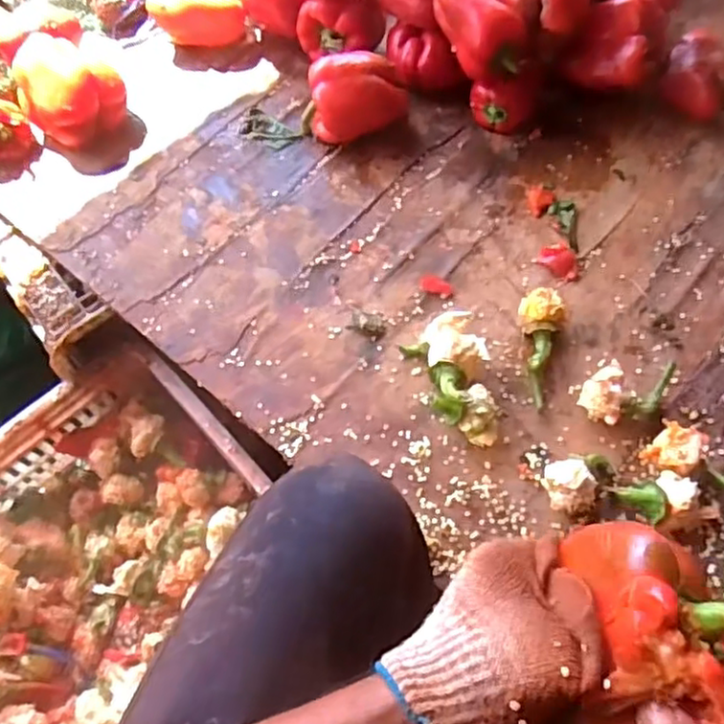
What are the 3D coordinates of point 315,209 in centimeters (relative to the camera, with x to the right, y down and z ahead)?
(-4.9, -16.2, 71.2)

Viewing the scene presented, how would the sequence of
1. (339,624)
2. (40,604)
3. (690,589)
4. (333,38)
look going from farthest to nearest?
(333,38) → (40,604) → (339,624) → (690,589)

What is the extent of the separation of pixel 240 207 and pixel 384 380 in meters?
0.260

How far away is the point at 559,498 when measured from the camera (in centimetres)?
53.7

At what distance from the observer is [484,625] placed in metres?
0.320

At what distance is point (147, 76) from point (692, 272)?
683mm

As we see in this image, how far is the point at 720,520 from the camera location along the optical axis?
1.789 ft

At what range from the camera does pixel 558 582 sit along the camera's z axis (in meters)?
0.331

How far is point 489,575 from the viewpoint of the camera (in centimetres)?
33.4

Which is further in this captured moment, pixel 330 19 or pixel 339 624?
pixel 330 19

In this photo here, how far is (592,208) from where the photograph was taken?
69.2 centimetres

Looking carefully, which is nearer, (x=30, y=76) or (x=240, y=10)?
(x=30, y=76)

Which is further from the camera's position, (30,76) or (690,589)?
(30,76)

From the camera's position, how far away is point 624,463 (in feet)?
1.873

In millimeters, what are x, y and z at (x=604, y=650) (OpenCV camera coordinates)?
(110, 131, 305)

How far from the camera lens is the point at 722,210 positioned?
68.6 centimetres

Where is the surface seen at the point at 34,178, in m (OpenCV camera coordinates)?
(-0.374, -0.209, 0.769)

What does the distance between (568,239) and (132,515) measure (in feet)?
1.793

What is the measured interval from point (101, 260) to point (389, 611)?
470mm

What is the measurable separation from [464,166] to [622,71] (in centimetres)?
18.8

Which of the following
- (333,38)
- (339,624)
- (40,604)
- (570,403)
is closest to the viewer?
(339,624)

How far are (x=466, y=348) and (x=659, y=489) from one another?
0.188 m

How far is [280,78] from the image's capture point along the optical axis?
81.6 centimetres
